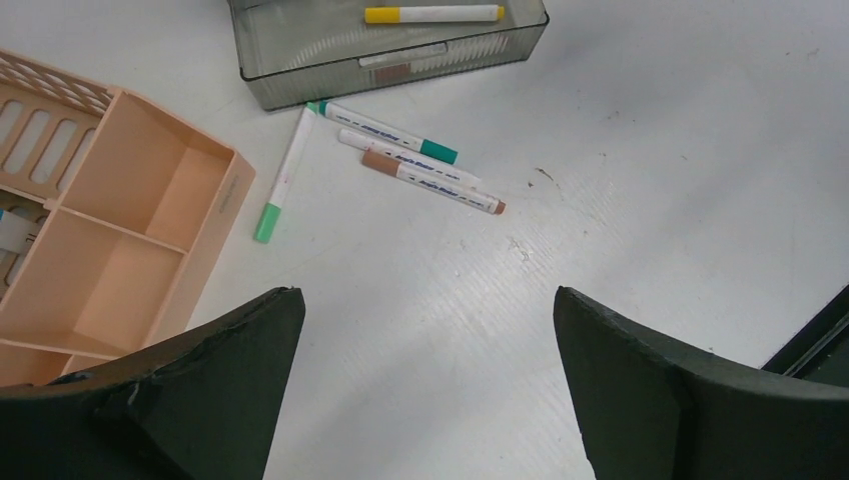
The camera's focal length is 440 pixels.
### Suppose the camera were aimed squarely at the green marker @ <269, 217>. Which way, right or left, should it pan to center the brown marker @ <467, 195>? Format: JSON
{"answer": "right"}

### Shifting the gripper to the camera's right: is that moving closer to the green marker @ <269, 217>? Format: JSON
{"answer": "no"}

